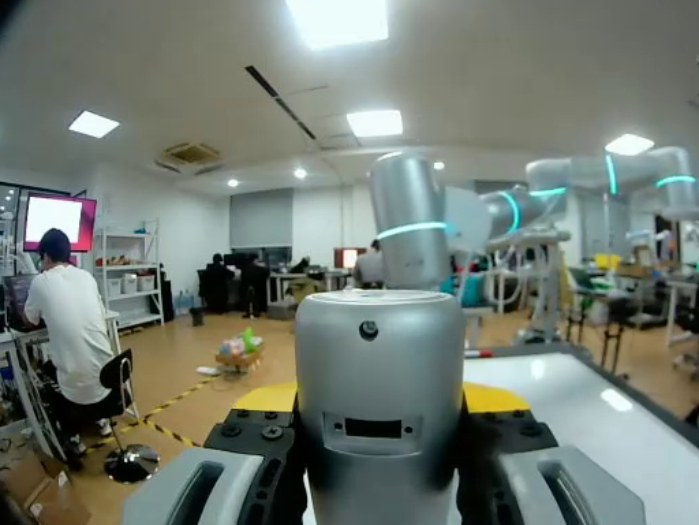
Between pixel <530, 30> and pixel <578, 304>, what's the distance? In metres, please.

3.16 meters.

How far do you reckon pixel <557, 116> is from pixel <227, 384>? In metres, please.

4.30 meters.

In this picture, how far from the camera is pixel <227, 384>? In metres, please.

2.17 meters.

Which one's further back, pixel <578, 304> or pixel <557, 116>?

Pixel <578, 304>.

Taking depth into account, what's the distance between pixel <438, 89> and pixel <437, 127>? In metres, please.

0.88 meters.

